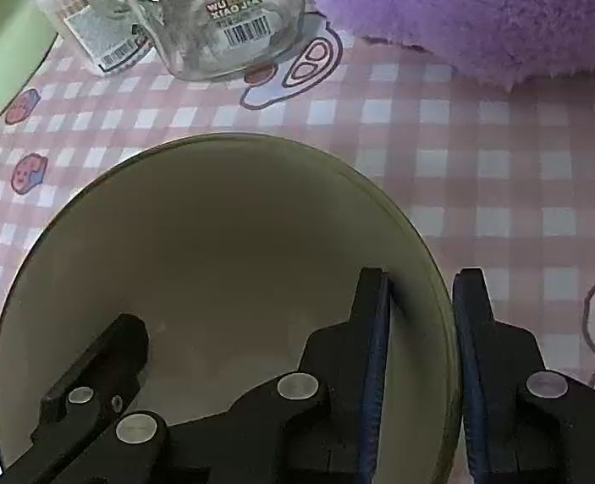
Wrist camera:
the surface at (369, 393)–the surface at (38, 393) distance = 108 millimetres
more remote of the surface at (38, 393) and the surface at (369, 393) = The surface at (38, 393)
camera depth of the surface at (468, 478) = 146 millimetres
